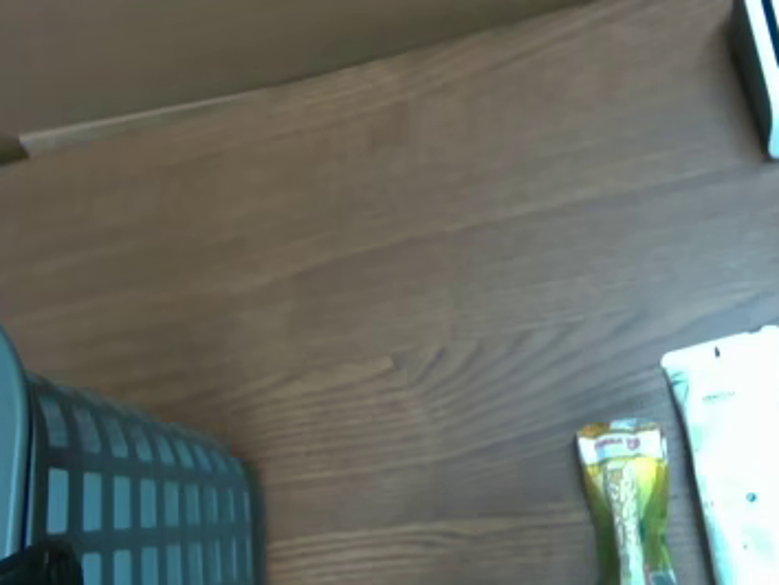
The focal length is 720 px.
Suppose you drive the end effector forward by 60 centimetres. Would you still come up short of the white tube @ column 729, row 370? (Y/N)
N
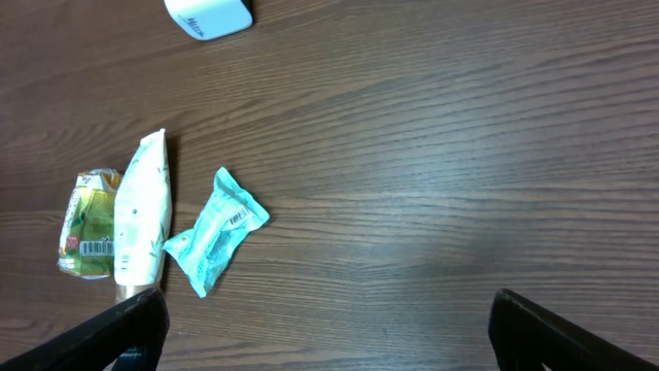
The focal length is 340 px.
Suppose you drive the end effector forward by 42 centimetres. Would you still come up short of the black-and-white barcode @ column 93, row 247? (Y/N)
N
